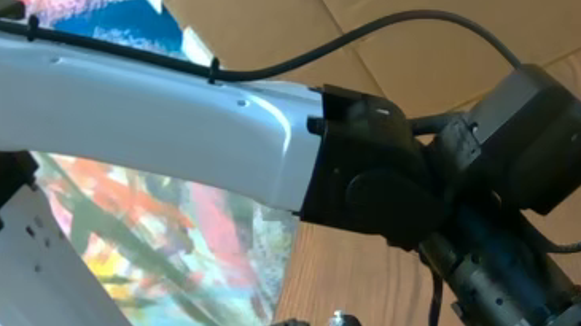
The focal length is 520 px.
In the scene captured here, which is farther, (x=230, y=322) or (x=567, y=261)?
(x=230, y=322)

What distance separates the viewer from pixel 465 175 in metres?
0.27

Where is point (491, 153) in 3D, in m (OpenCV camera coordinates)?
(0.106, -0.005, 0.267)

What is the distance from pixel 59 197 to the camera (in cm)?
112.8

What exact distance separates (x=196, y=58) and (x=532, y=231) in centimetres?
69.2

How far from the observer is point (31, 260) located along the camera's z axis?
310 mm

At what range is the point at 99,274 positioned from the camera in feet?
4.09

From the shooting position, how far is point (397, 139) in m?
0.27

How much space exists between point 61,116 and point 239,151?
0.08m

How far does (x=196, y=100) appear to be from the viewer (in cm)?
24.3

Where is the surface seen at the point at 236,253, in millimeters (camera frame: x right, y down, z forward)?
(-115, 196, 1115)

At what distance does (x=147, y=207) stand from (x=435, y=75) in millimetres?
644

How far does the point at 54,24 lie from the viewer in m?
0.89

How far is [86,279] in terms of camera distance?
1.145 ft

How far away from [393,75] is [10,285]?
640 mm

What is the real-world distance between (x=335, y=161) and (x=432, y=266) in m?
0.10

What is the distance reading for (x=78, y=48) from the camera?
0.808 feet

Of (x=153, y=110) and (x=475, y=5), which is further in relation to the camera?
(x=475, y=5)

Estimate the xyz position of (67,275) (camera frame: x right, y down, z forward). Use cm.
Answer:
(-14.2, 7.2, 33.3)

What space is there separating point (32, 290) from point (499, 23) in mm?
673

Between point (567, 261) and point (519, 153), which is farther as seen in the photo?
point (567, 261)

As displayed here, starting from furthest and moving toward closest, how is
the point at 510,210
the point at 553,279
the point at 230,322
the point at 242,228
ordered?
the point at 230,322 → the point at 242,228 → the point at 510,210 → the point at 553,279

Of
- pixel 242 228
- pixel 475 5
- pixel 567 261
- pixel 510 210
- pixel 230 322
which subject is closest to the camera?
pixel 510 210
